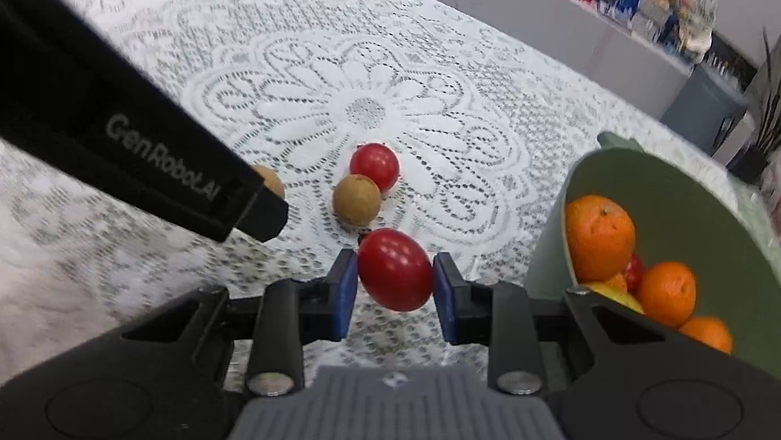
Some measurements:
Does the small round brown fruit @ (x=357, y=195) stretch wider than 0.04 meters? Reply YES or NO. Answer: NO
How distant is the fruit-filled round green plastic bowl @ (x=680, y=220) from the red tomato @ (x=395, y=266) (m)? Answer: Roughly 0.209 meters.
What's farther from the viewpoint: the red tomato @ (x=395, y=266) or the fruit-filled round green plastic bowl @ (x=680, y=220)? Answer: Probably the fruit-filled round green plastic bowl.
